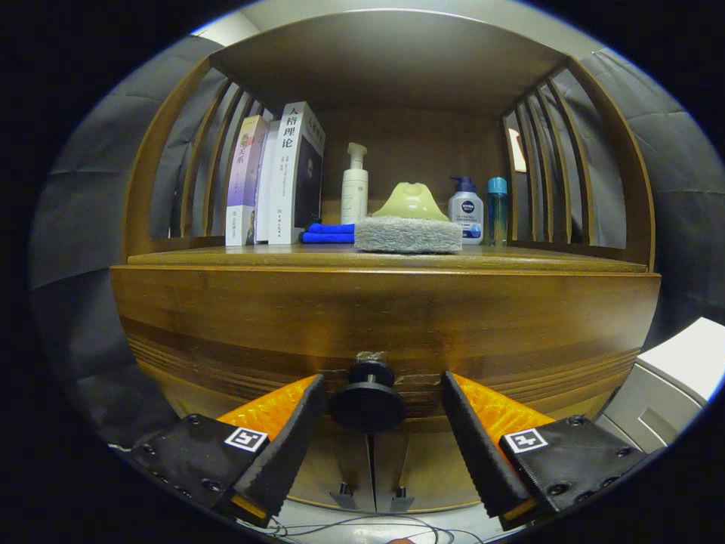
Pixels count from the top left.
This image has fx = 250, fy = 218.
- The point at (275, 310) — depth?
- 148 mm.
- Estimate the distance from the camera to the point at (381, 217).
- 150 mm.
- What's the z-distance of the point at (251, 214) from the camera?
- 331 mm.
